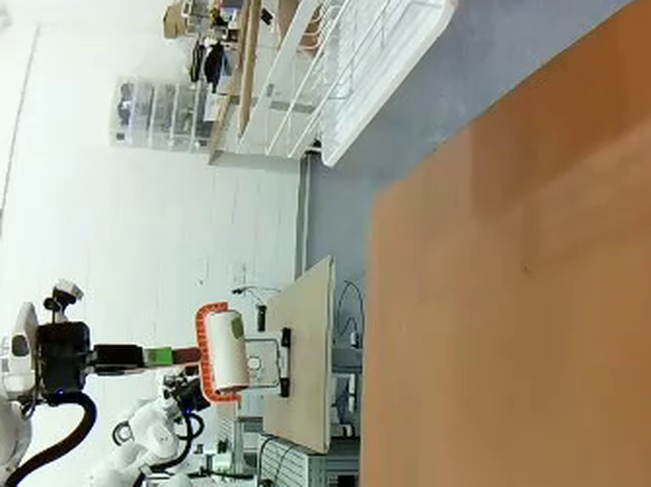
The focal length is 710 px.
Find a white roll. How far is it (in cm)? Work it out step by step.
Position in the image: (223, 328)
Endpoints: (223, 312), (230, 392)
Size in the image = sqrt((230 - 223)^2 + (392 - 312)^2) = 80 px
Real size: about 10.5 cm
Depth = focal length * real size / size in the image = 710 * 10.5 / 80 = 93.2 cm
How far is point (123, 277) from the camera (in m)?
3.198
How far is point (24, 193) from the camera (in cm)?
300.5
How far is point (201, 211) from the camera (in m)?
3.392
